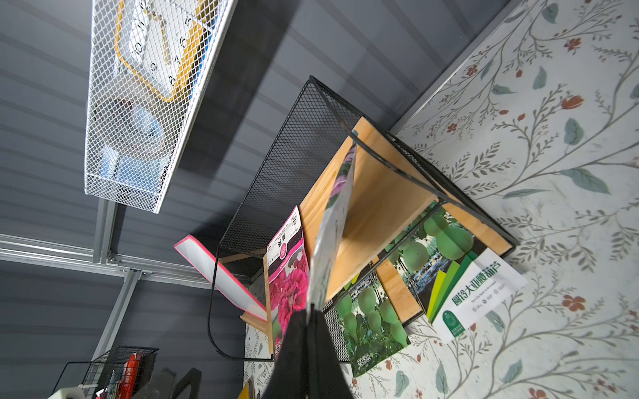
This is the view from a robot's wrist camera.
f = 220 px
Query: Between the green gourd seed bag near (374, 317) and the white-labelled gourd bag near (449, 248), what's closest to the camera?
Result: white-labelled gourd bag
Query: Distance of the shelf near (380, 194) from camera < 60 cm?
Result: yes
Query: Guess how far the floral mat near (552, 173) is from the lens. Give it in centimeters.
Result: 25.0
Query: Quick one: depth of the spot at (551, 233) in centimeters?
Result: 23.7
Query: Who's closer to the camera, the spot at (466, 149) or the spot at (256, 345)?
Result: spot at (466, 149)
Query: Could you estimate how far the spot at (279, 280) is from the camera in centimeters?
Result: 33.9
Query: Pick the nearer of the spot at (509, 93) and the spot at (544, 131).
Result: spot at (544, 131)
